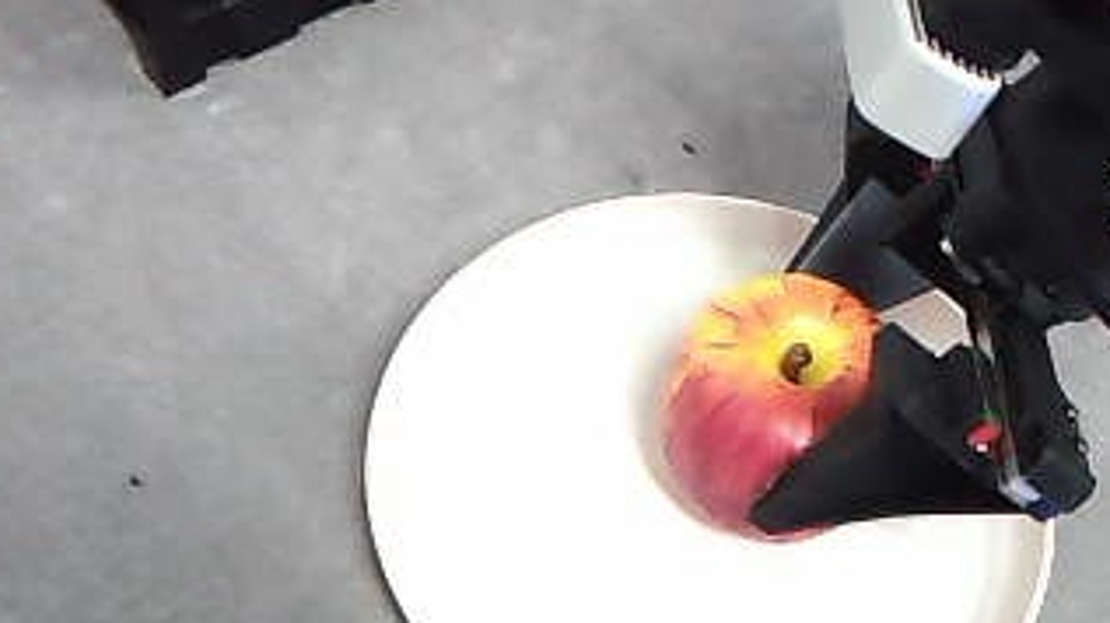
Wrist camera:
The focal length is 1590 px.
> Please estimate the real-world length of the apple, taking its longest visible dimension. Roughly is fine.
0.08 metres.
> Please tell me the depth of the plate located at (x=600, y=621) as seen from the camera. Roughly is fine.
0.45 metres.
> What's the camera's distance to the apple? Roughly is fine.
0.44 metres.
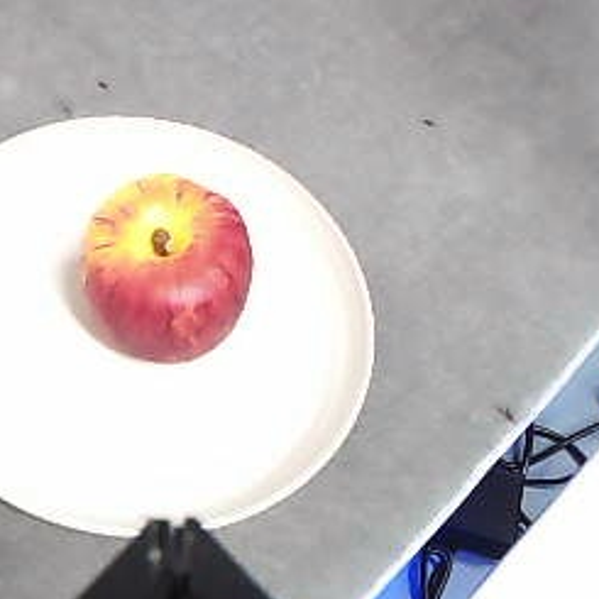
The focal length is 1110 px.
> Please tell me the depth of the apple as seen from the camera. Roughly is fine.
0.45 metres.
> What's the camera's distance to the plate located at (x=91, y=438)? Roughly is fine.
0.45 metres.
